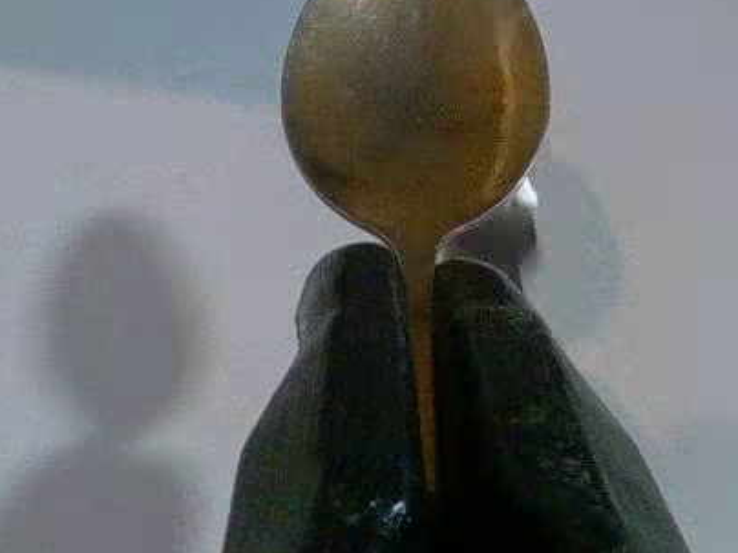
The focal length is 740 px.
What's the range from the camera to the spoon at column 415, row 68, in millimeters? about 111 mm
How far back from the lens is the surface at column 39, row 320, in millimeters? about 170 mm
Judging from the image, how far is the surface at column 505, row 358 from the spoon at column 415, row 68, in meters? about 0.056 m
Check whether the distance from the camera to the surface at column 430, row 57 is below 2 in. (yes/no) no
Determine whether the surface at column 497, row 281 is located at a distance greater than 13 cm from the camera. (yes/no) no
